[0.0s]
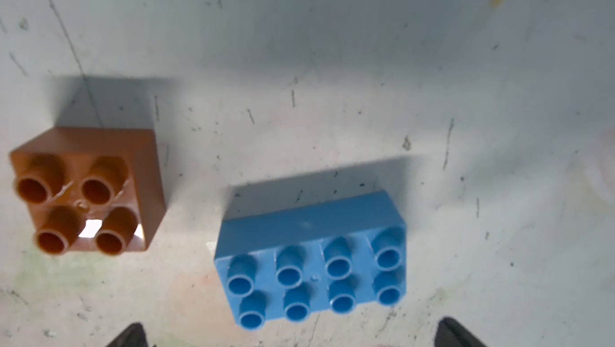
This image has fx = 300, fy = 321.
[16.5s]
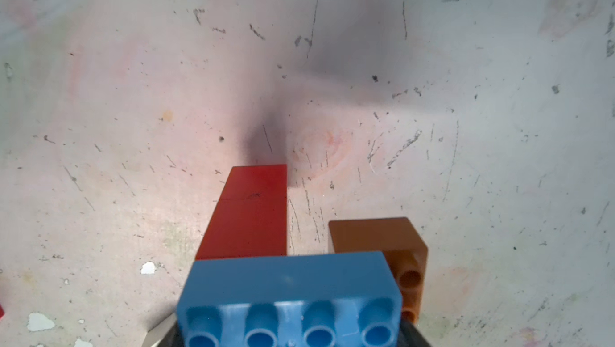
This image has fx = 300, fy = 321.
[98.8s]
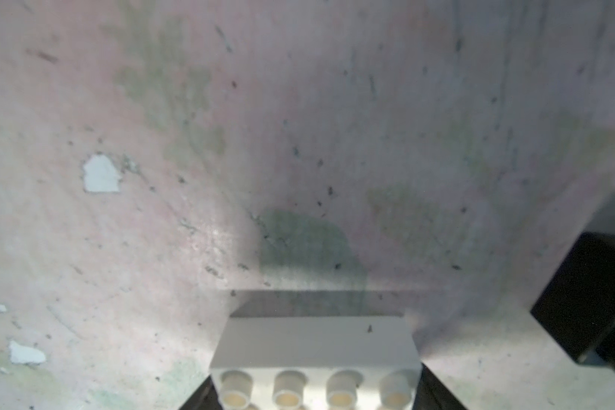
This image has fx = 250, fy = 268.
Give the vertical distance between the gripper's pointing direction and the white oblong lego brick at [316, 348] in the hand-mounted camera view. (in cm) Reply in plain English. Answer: Just 2.1cm up.
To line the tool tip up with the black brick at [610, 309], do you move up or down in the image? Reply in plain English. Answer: The gripper should go up.
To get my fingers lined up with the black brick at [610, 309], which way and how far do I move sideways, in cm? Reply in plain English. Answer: Should be 7.9cm right.
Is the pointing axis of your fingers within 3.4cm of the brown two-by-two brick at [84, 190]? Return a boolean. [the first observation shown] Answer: False
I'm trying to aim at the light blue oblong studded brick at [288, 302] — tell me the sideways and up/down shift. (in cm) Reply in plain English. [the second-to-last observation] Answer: Move 0.0cm right and 2.2cm up.
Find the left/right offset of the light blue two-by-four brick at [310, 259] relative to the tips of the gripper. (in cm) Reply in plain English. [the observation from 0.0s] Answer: I'd say 0.8cm right.
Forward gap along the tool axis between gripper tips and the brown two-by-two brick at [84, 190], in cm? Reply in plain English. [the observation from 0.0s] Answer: 0.8cm in the pointing direction.
